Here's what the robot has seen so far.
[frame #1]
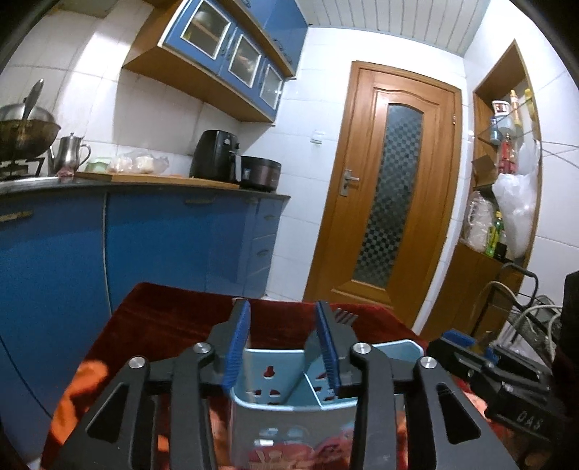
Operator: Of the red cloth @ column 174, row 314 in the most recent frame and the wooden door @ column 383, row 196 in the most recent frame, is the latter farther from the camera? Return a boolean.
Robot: true
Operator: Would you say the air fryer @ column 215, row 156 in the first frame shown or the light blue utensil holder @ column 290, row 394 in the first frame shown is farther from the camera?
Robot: air fryer
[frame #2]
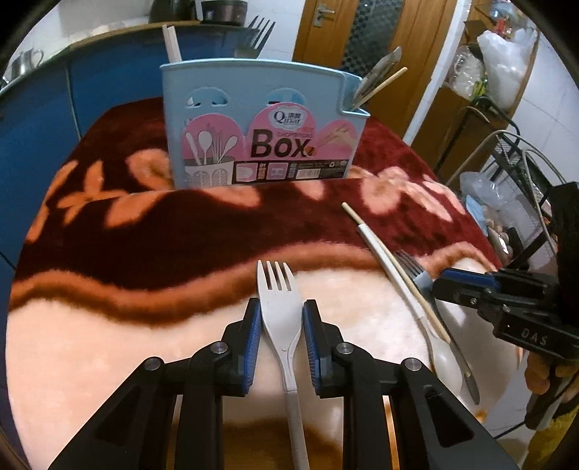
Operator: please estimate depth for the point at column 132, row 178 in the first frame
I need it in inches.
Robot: 17.5
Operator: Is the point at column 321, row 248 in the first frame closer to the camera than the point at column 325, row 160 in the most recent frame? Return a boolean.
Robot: false
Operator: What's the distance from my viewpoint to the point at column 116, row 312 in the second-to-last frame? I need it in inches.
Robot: 10.8
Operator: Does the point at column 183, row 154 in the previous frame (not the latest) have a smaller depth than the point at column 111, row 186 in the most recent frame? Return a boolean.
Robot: false
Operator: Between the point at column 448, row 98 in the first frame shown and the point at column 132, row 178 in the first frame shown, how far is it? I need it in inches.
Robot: 73.2
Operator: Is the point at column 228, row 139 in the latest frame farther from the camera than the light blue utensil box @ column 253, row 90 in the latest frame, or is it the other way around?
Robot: point at column 228, row 139 in the latest frame
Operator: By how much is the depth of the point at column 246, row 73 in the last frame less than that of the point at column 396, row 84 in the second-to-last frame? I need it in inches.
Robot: 39.4
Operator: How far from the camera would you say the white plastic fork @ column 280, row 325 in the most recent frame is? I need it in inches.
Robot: 4.6
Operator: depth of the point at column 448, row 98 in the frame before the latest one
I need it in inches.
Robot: 39.2
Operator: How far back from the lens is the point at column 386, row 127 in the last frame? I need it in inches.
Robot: 13.8
